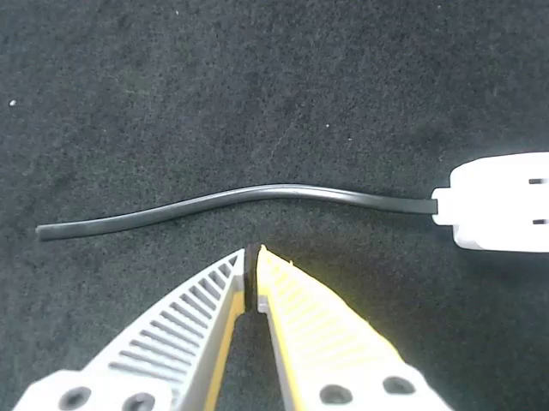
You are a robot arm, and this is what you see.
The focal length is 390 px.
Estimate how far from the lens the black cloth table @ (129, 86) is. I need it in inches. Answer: 4.5in or so.
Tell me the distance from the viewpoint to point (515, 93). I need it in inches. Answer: It's roughly 4.3in from the lens.
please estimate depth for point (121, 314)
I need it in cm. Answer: It's about 11.0cm away.
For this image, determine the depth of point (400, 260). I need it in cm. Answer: Depth: 10.8cm.
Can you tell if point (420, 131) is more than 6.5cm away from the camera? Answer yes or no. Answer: Yes
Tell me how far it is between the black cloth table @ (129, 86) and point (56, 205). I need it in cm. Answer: roughly 4.1cm
